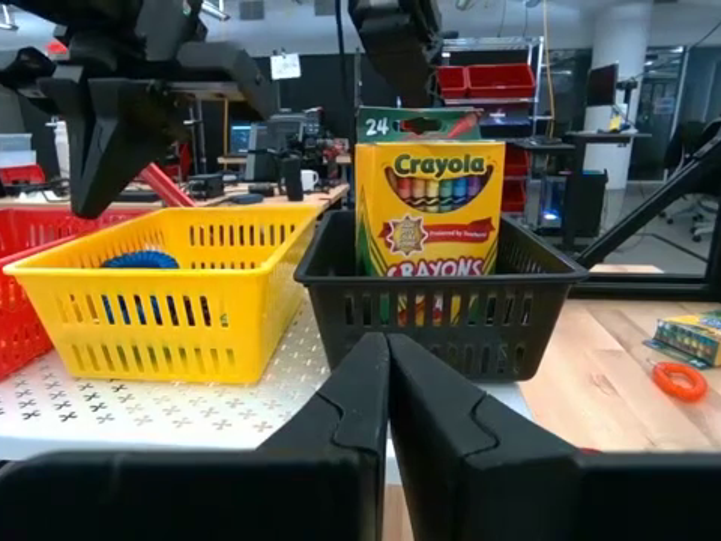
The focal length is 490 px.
Prompt: checking depth order, the spot at pixel [482, 68] or the black basket located at [518, 286] nearer the camera? Tell me briefly.
Response: Going with the black basket located at [518, 286].

Prompt: Determine whether the spot at pixel [712, 99] is positioned at a distance of less than 7.4ft from the camera.
Response: Nope

Prompt: Distance of the spot at pixel [129, 313] from the lens? Answer in a sentence.
Response: The spot at pixel [129, 313] sits about 0.6ft away.

Prompt: Given 1ft, is the spot at pixel [436, 290] nearer the camera than that?
Response: Yep

